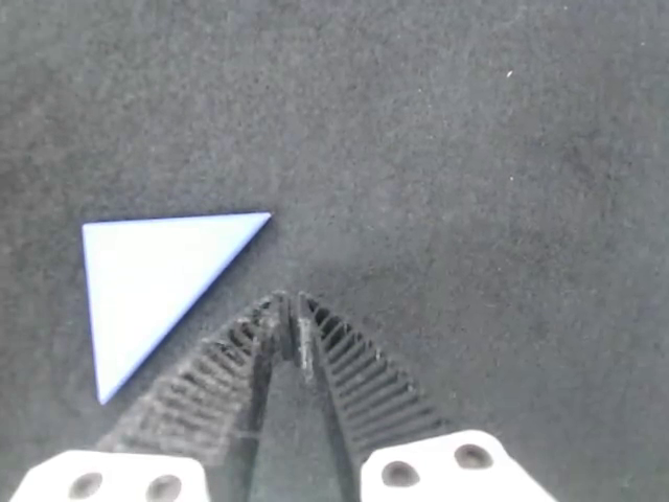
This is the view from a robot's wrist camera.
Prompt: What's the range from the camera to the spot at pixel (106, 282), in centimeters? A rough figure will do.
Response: 13 cm, roughly.

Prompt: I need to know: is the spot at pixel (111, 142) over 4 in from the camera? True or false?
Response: true

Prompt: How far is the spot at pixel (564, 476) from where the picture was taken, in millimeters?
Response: I'd estimate 158 mm.

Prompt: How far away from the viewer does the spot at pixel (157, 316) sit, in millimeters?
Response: 130 mm, roughly.

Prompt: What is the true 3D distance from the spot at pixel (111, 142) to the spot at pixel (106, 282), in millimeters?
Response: roughly 39 mm

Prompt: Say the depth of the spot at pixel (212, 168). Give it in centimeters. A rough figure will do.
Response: Looks like 14 cm.

